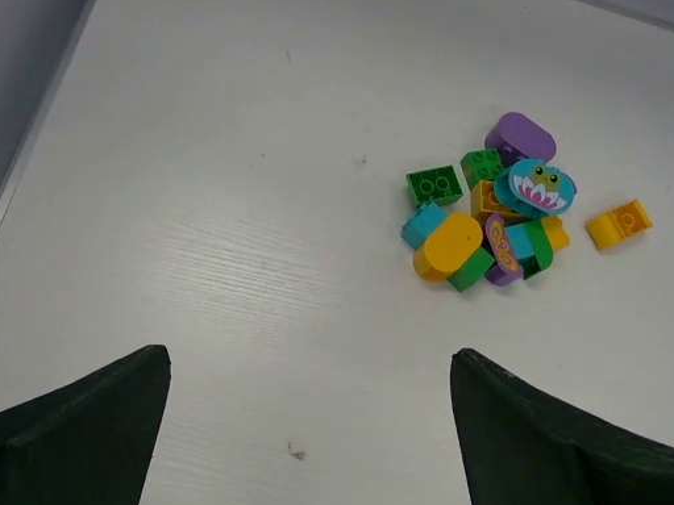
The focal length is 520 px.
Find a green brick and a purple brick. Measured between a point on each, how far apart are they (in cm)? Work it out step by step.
Green brick: at (431, 186), depth ≈ 46.8 cm
Purple brick: at (516, 136), depth ≈ 48.8 cm
Gap across the image ≈ 10.1 cm
Depth gap = 48.8 - 46.8 = 2.0 cm
Distance = sqrt(gap across the image^2 + depth gap^2) = sqrt(10.1^2 + 2.0^2) = 10.3 cm
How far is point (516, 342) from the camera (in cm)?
46.5
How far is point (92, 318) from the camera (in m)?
0.416
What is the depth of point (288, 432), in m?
0.416
